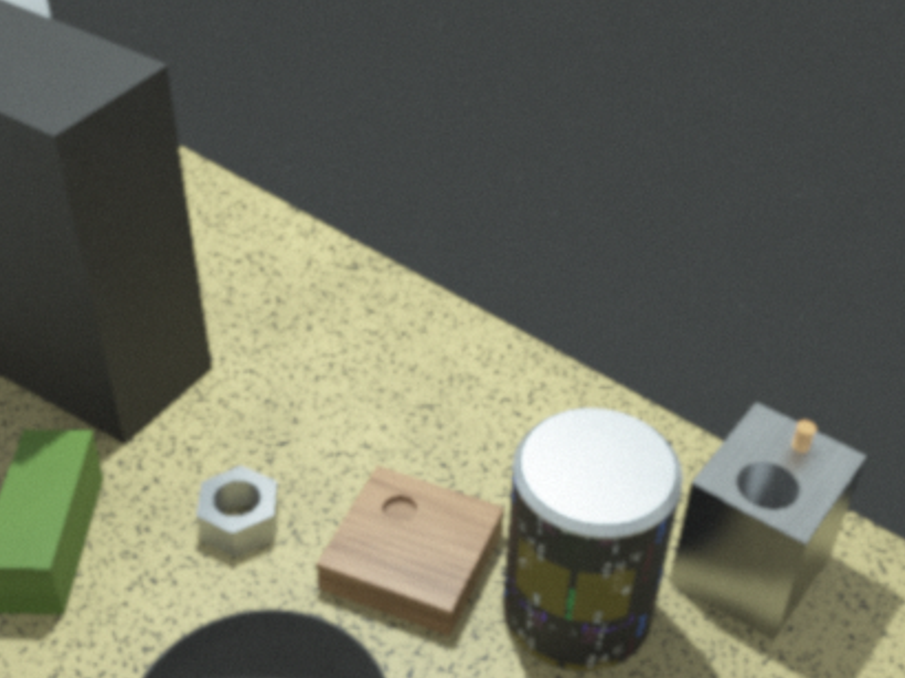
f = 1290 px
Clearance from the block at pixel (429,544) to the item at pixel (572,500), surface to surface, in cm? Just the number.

1.5

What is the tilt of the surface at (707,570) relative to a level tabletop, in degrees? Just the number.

90

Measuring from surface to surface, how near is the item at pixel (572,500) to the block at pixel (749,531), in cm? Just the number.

1.5

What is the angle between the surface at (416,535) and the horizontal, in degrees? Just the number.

1

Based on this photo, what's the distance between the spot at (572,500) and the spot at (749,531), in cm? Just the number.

10.0

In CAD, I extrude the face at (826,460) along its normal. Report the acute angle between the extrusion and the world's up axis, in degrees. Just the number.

0

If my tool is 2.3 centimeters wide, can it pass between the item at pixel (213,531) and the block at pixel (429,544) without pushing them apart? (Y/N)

Y

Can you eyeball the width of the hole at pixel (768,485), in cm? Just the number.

2.9

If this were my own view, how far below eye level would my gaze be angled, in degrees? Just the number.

43

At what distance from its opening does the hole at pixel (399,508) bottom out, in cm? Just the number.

0.5

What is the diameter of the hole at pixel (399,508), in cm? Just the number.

1.8

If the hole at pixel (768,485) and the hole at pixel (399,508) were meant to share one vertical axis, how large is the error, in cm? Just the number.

17.5

